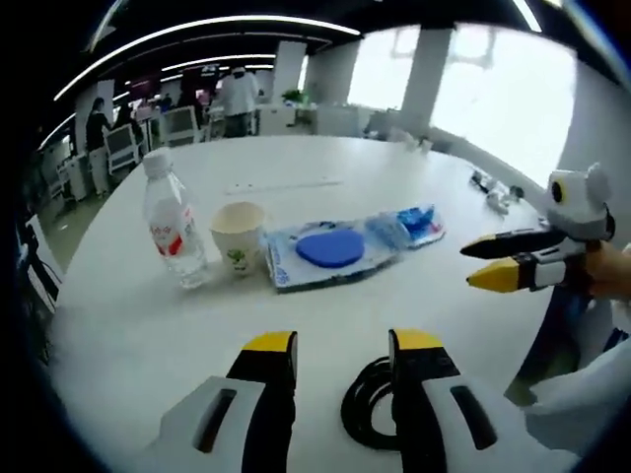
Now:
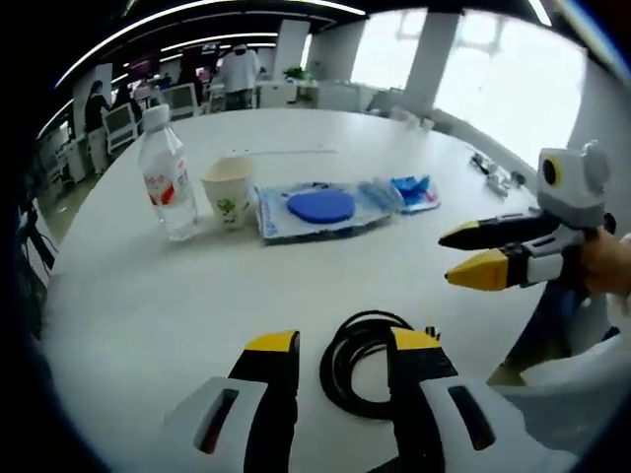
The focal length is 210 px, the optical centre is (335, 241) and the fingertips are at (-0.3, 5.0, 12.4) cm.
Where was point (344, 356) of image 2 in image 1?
[364, 397]
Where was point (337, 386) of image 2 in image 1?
[358, 425]
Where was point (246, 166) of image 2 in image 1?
[255, 214]
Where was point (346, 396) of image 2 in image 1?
[365, 432]
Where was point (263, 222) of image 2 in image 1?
[274, 269]
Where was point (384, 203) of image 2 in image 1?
[391, 240]
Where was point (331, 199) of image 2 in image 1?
[340, 240]
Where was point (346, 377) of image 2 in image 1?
[367, 417]
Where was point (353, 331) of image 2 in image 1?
[371, 374]
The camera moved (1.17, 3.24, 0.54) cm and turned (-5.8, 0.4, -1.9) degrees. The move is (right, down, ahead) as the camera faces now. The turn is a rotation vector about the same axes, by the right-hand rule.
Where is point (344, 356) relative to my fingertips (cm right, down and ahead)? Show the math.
In image 1: (364, 397)
Lens distortion: too large to triangulate
Estimated depth ≈ 17.0 cm
Right of the camera ≈ 0.8 cm
Down from the camera ≈ 10.4 cm
Offset = (right, down, depth) - fingertips = (0.8, 10.4, 17.0) - (-0.3, 5.0, 12.4) = (1.1, 5.4, 4.6) cm
Between the fingers? no
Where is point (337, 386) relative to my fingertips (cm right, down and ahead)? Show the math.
In image 1: (358, 425)
Lens distortion: too large to triangulate
Estimated depth ≈ 14.9 cm
Right of the camera ≈ 0.2 cm
Down from the camera ≈ 12.5 cm
Offset = (right, down, depth) - fingertips = (0.2, 12.5, 14.9) - (-0.3, 5.0, 12.4) = (0.5, 7.5, 2.5) cm
Between the fingers? no
